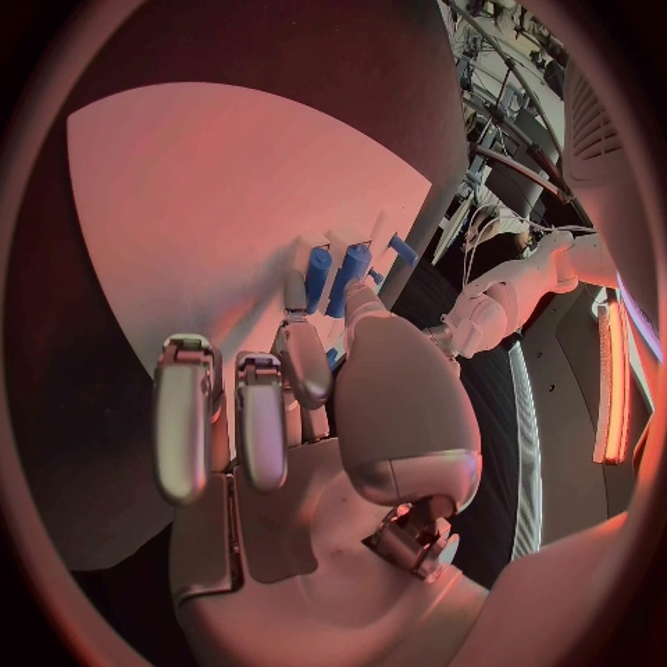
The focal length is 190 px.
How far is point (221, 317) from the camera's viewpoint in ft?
0.357

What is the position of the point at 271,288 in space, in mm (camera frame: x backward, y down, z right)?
(-133, -26, -42)

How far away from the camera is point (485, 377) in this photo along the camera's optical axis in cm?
146.4

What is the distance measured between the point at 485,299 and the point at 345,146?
1.057 feet

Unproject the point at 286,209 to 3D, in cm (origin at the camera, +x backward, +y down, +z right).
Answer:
(-10.1, -5.9, -2.5)

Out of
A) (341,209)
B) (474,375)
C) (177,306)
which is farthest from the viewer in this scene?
(474,375)

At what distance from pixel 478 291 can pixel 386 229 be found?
0.716ft

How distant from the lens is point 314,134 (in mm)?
81

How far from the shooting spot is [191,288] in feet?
0.263

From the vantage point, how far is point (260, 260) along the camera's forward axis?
109 mm

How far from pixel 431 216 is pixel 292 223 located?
1.430ft

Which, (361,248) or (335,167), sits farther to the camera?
(361,248)

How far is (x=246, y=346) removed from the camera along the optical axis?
0.148 meters

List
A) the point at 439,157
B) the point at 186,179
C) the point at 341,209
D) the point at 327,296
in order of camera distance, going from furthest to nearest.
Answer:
1. the point at 439,157
2. the point at 327,296
3. the point at 341,209
4. the point at 186,179

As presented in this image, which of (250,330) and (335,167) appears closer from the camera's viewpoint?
(335,167)

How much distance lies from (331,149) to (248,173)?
0.056 meters

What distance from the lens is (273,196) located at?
89 mm

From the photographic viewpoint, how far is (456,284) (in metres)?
1.943

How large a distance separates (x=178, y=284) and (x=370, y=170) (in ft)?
0.502

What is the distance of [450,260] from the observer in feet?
6.293

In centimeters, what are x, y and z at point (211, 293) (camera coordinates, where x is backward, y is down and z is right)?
(-9.3, -1.8, -6.6)

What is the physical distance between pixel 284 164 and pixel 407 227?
27.8 cm

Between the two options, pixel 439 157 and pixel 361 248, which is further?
pixel 439 157
